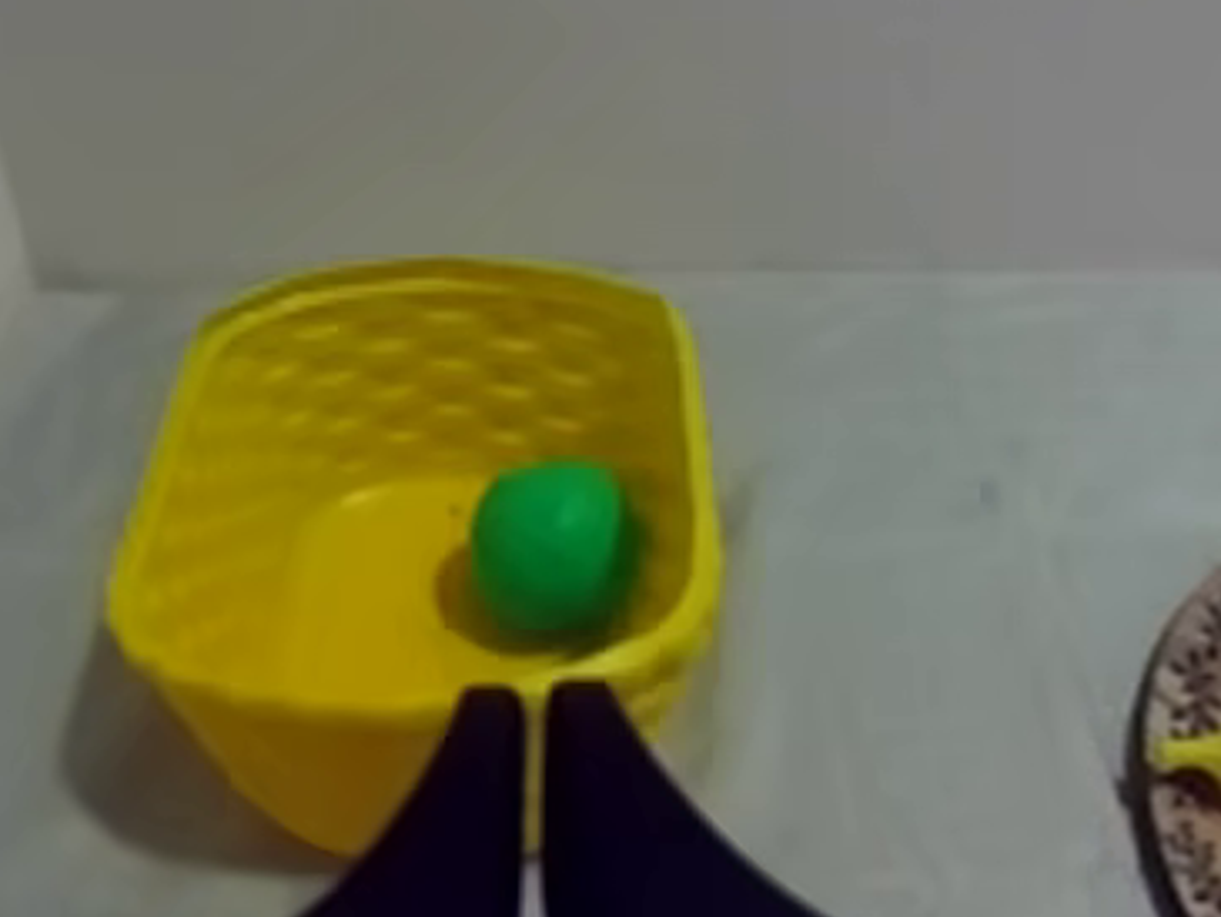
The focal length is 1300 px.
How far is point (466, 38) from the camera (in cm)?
64.6
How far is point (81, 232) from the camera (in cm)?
72.6
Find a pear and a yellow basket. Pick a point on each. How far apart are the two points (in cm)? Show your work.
Pear: at (553, 543), depth ≈ 48.2 cm
Yellow basket: at (262, 513), depth ≈ 53.4 cm
Gap in the image plane ≈ 11.9 cm
Depth gap = 53.4 - 48.2 = 5.2 cm
Total distance = sqrt(gap in the image plane^2 + depth gap^2) = sqrt(11.9^2 + 5.2^2) = 13.0 cm
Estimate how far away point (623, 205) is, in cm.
69.9
